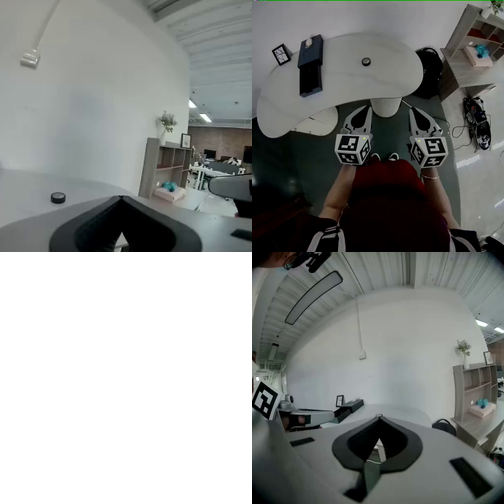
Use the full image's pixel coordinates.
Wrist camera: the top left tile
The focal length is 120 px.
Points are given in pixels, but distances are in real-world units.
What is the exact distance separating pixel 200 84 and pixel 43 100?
11.014ft

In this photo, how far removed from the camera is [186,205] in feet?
3.285

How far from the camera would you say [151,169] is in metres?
1.022

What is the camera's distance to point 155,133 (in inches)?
47.38

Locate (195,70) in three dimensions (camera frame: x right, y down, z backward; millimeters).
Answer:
(1479, -1183, -2372)

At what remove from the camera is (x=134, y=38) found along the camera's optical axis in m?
1.015

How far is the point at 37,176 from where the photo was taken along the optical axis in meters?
0.475

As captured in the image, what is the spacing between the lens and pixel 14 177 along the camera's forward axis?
1.274 feet

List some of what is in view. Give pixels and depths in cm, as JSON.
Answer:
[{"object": "compact", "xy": [58, 198], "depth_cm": 31.9}]

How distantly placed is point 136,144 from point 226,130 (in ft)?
17.262

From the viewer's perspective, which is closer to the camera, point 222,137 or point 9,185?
point 9,185

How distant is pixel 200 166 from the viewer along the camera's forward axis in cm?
317.7

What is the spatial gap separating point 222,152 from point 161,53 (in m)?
4.981

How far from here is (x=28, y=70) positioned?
509mm

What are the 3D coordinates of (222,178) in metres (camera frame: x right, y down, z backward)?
(0.137, 0.071, -0.142)

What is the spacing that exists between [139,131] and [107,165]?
0.398 meters

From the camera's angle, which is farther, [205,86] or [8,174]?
[205,86]

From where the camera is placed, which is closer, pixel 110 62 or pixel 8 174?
pixel 8 174
